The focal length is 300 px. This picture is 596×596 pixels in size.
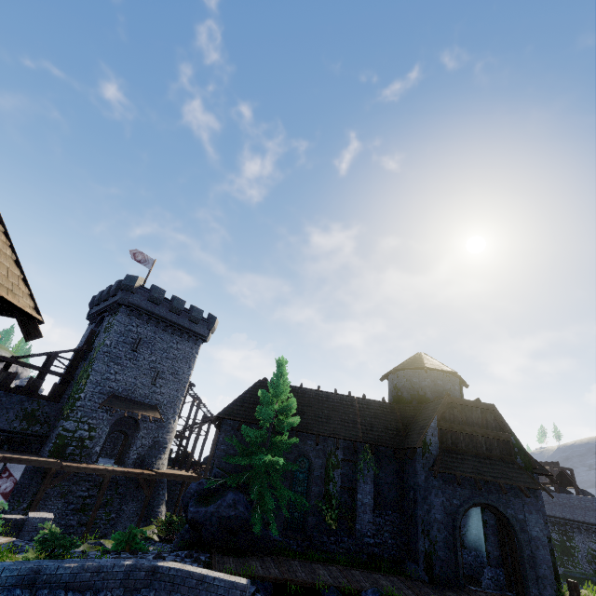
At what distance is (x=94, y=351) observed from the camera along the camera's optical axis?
28.9 m

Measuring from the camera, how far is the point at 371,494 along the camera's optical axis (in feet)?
59.3

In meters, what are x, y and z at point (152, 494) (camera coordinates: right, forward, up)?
(-13.76, 28.14, -18.51)

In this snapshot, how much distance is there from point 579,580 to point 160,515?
42.0 meters

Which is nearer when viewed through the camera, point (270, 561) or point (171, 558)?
point (171, 558)

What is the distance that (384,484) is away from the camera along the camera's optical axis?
60.9 ft

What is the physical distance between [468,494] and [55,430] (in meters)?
31.1

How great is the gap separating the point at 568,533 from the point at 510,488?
1340 inches

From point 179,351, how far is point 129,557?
23.9 meters

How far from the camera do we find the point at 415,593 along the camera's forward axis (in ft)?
41.0

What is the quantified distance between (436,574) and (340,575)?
16.4ft

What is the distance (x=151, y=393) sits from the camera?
3058cm

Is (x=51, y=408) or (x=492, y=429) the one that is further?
(x=51, y=408)

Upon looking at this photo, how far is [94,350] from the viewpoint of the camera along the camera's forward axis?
29031 millimetres

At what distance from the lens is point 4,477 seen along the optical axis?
19875mm

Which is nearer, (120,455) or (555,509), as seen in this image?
(120,455)

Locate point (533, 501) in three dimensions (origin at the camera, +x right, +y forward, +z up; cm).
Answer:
(1276, 1617, -1104)

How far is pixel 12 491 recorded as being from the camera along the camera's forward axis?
2141cm

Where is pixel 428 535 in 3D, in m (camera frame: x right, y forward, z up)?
(6.60, 15.03, -11.95)

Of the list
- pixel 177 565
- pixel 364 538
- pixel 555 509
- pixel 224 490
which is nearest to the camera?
pixel 177 565

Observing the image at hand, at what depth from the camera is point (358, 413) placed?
21.0 metres

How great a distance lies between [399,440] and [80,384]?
1075 inches

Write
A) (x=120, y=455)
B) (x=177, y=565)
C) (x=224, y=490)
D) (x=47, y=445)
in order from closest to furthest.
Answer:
(x=177, y=565) < (x=224, y=490) < (x=47, y=445) < (x=120, y=455)
